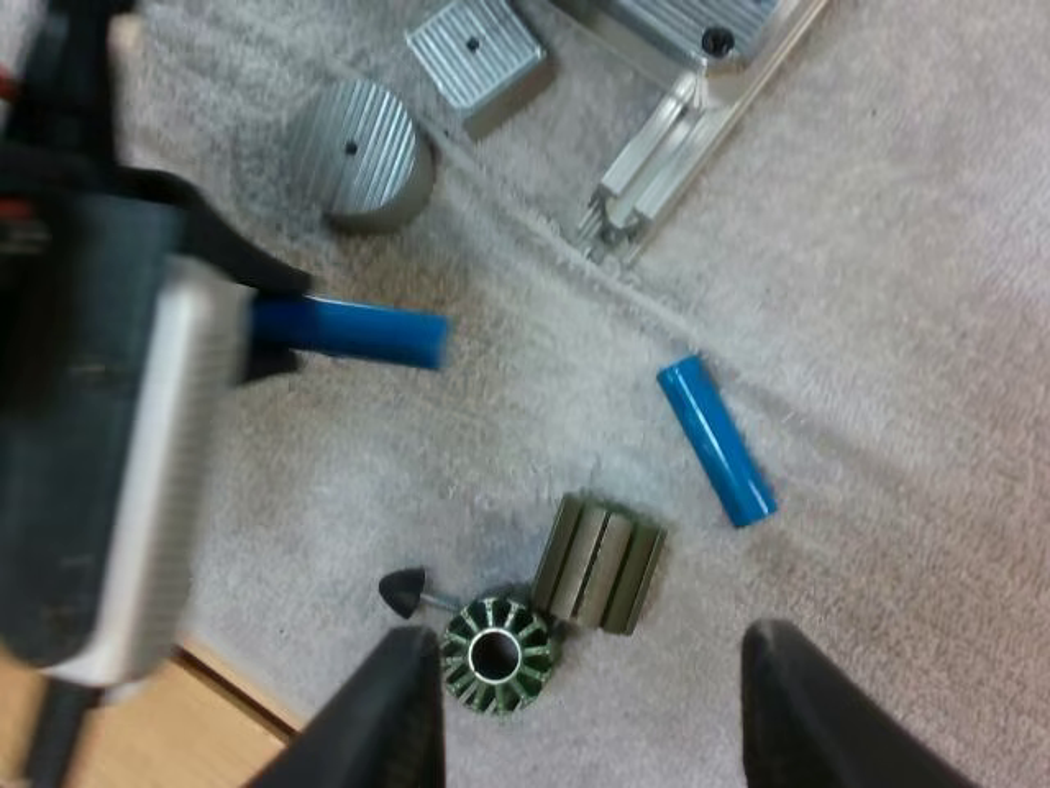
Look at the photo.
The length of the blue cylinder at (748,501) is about 6.3cm.
